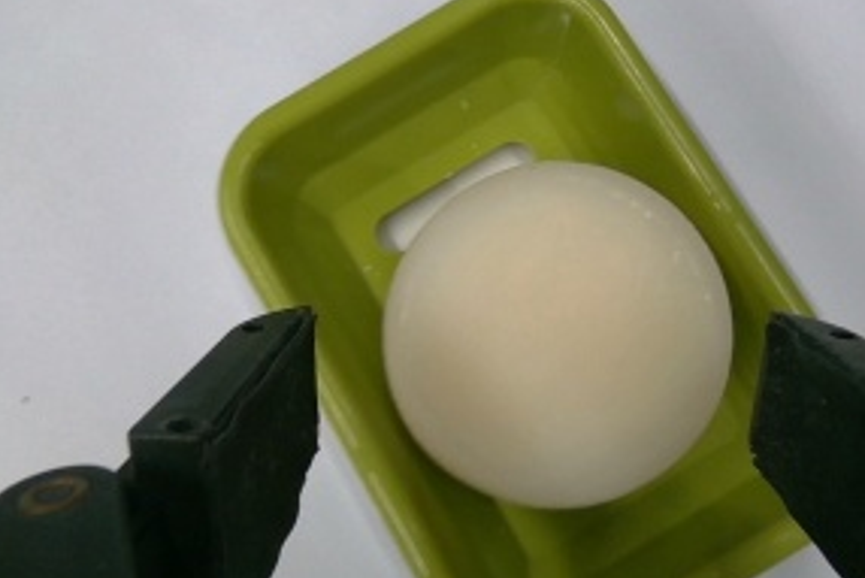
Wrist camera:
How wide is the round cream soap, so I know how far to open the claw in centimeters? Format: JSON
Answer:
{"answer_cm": 6.4}
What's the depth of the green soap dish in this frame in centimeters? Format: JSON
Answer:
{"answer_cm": 15.0}
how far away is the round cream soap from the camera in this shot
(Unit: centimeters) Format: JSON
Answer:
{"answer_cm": 11.7}
